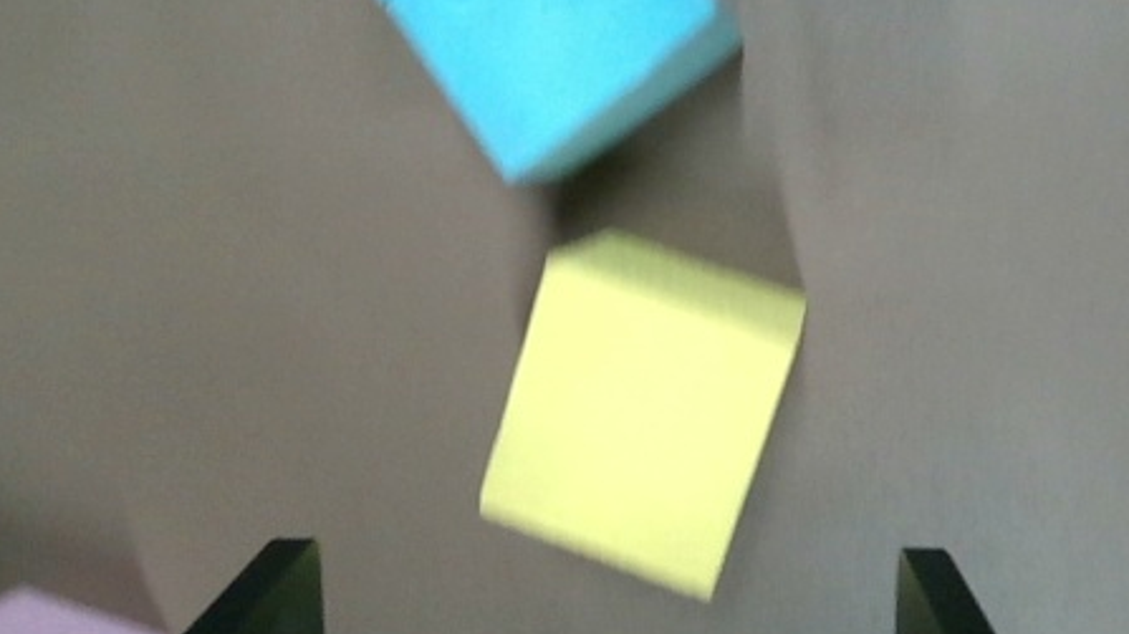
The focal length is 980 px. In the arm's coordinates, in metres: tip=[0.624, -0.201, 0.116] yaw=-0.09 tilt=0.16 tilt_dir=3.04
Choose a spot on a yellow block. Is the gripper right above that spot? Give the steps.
Yellow block: at (655, 357)
Going straight down, the gripper lands at: (672, 474)
Gap right in the picture ≈ -0.002 m
Gap up in the picture ≈ 0.027 m
Picture right, in the arm's axes = (cos(yaw), sin(yaw)) = (cos(-0.09), sin(-0.09)) = (0.996, -0.090)
Picture up, in the arm's axes = (-sin(yaw), cos(yaw)) = (0.090, 0.996)
Move = gap right × picture right + gap up × picture up = -0.002 × (0.996, -0.090) + 0.027 × (0.090, 0.996) = (0.000, 0.027) m
New position = tip + move = (0.624, -0.201) + (0.000, 0.027) = (0.624, -0.174) m
Distance to move = √(0.000² + 0.027²) = 0.027 m
Lined up (within 0.02 m)? 0.027 ≥ 0.02, so no
